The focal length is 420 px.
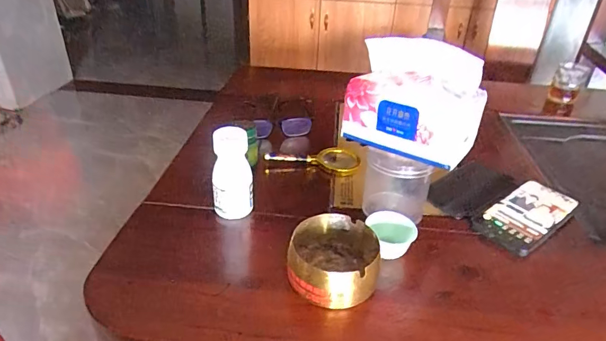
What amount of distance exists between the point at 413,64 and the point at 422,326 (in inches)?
11.73

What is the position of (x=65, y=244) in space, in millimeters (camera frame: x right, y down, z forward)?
(-835, 262, 1467)

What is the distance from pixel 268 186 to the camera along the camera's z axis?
2.204 feet

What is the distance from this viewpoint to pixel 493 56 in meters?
1.806

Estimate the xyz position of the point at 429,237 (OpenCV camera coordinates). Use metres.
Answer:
(0.159, 0.085, 0.526)

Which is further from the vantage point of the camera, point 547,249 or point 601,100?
point 601,100

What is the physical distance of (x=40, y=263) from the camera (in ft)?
4.522

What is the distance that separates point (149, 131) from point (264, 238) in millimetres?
1740

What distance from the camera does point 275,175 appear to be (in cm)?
67.0

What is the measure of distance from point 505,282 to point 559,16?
2.280m

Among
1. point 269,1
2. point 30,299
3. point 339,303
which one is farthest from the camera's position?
point 269,1

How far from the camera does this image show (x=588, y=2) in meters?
2.169

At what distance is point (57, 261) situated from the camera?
1355mm

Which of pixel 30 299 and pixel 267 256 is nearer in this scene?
pixel 267 256

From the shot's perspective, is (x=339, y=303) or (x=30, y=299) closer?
(x=339, y=303)

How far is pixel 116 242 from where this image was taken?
505 millimetres

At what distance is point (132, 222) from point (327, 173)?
0.290 m

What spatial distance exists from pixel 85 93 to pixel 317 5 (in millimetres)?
1451

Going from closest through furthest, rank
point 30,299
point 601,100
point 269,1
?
point 30,299 → point 601,100 → point 269,1

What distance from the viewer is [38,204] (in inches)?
65.46

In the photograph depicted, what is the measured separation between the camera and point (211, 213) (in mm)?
549

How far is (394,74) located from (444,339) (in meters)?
0.306

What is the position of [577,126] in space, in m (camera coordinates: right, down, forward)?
(0.564, -0.090, 0.856)
